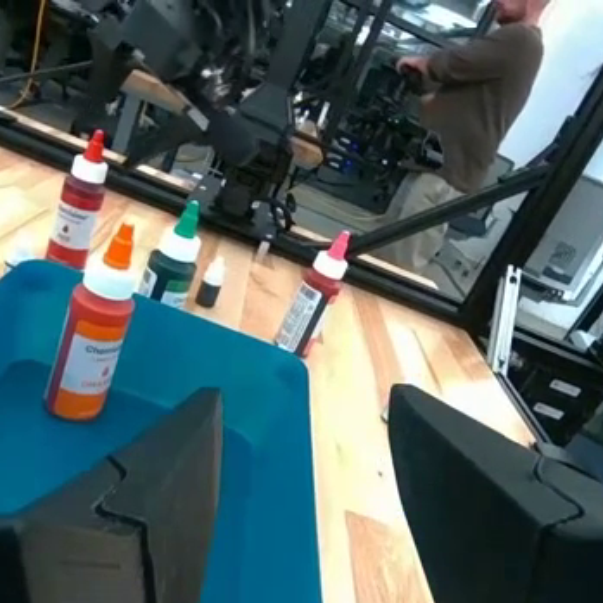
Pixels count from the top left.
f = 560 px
**If you covered the half of the photo that does show the orange-topped bottle at (101, 311), which half would stay visible, right or left?**
right

**Was the camera aimed too far left to have the red bottle at (85, 184) centred?**
no

**A robot reported the red bottle at (85, 184) as the more distant object compared with the orange-topped bottle at (101, 311). Was that report accurate?**
yes

**Treated as a south-up map, would the red bottle at (85, 184) lie to the south of the orange-topped bottle at (101, 311)?**
yes

